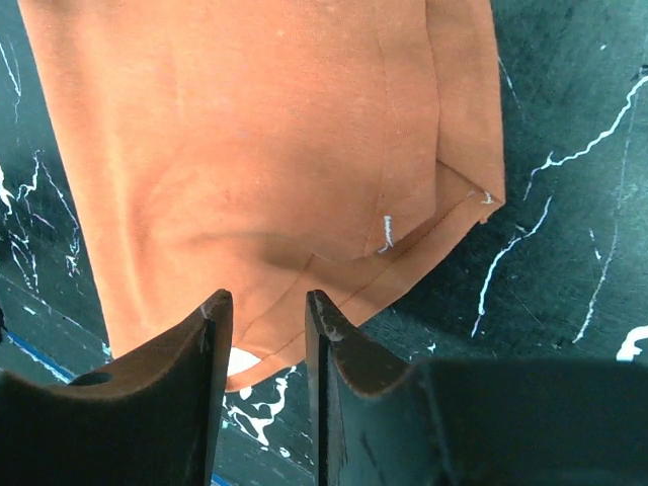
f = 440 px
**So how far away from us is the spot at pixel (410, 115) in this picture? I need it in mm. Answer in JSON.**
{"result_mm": 127}

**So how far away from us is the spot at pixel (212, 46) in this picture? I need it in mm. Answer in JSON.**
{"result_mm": 141}

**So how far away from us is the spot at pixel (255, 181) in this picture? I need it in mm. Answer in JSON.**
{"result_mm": 157}

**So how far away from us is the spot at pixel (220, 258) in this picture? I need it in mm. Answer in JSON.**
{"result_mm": 182}

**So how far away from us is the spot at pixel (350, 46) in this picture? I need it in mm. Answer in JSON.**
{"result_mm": 125}

